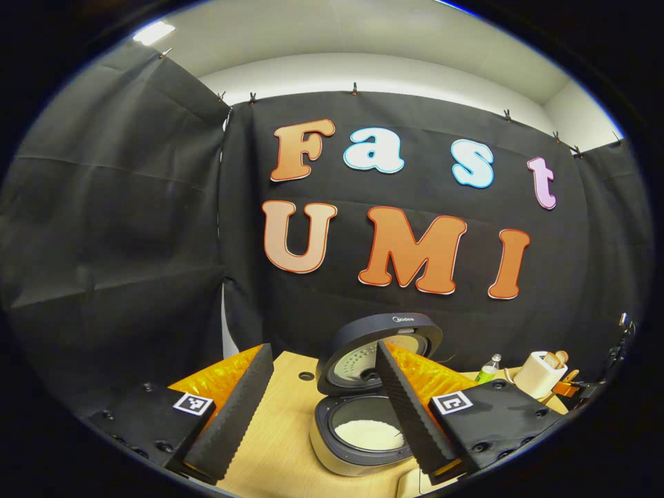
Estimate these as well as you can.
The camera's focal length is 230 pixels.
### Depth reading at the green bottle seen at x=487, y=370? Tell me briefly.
46.1 cm, roughly.

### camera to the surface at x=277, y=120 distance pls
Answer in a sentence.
I'd estimate 85.7 cm.

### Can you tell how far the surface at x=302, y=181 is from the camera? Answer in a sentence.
It's about 83.5 cm away.

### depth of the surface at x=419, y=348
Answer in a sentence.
The depth is 35.6 cm.

